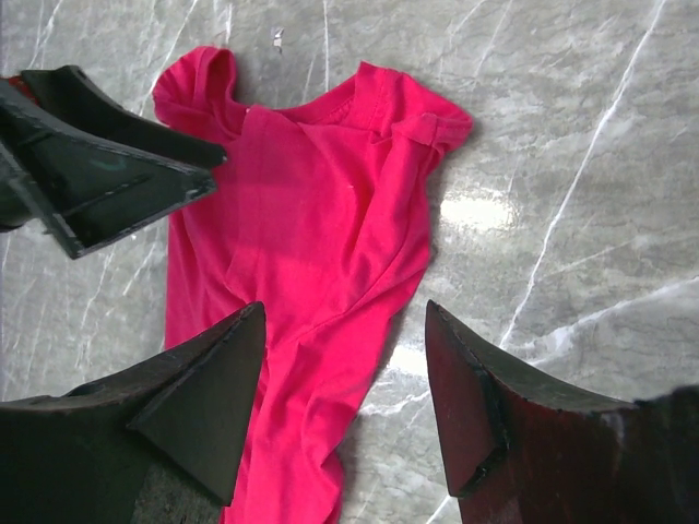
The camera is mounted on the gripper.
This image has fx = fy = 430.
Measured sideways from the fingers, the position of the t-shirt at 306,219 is 3.2 cm to the left.
